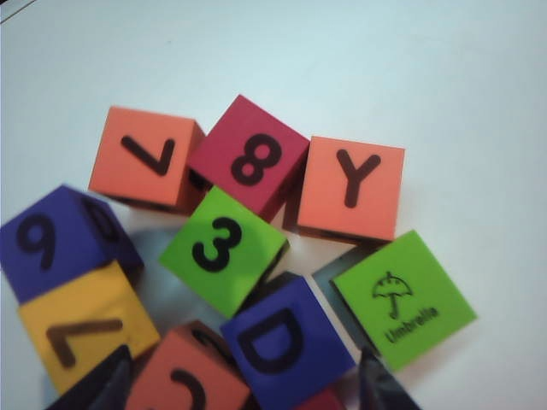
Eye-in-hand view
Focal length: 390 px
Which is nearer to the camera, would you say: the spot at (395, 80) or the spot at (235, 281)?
The spot at (235, 281)
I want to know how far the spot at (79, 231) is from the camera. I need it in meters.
~0.211 m
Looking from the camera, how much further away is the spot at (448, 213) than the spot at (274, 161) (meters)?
~0.037 m
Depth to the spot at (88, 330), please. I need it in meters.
~0.199 m
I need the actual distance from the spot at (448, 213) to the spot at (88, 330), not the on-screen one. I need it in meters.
~0.219 m
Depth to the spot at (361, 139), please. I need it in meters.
~0.262 m
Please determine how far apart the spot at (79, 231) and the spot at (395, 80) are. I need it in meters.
~0.221 m
